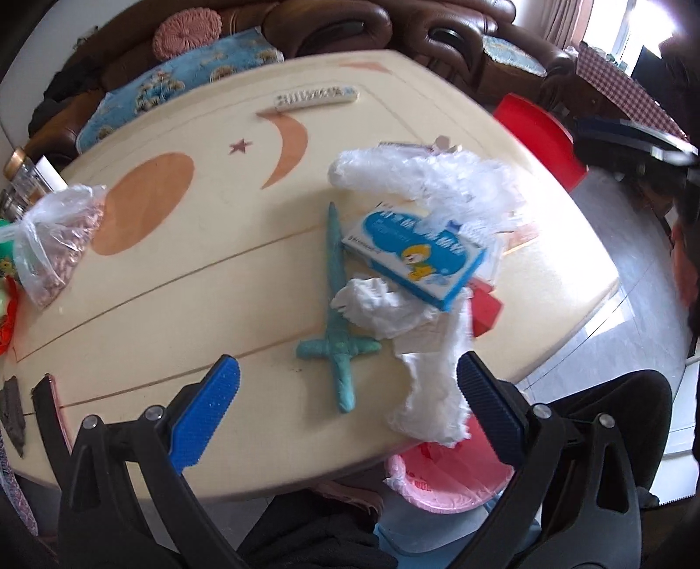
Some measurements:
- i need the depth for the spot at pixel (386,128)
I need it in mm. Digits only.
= 355
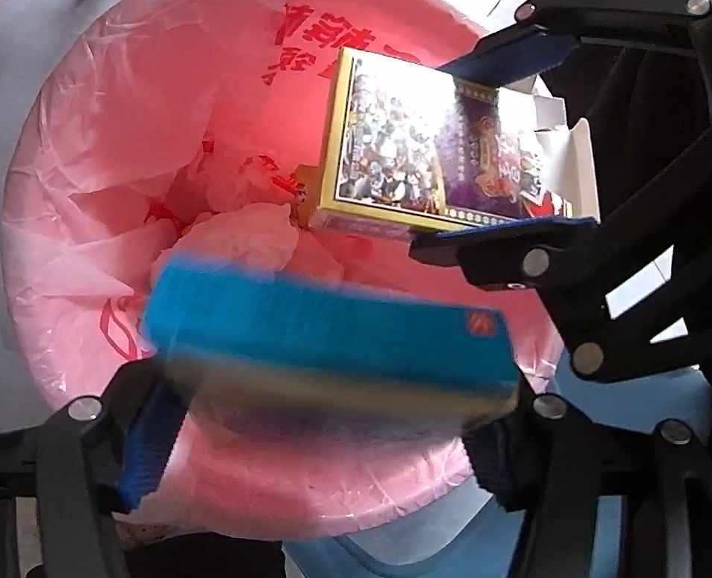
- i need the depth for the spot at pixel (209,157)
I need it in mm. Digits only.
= 322
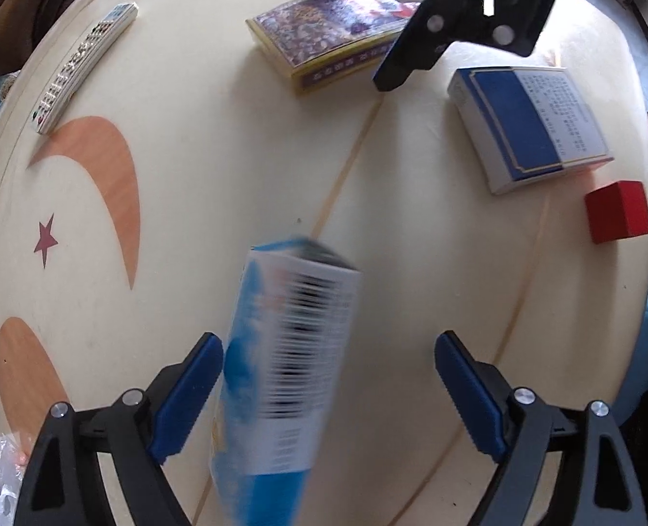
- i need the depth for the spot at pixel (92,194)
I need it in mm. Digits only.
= 145
